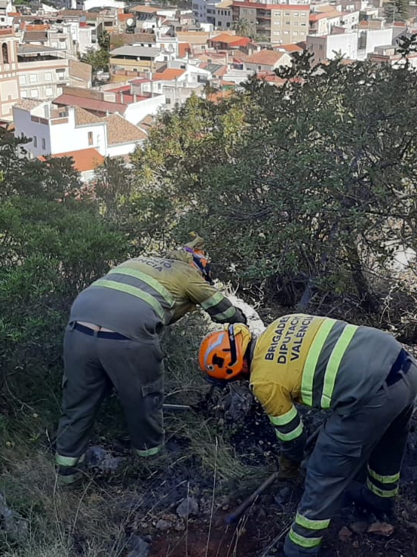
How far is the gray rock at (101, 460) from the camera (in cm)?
474.2
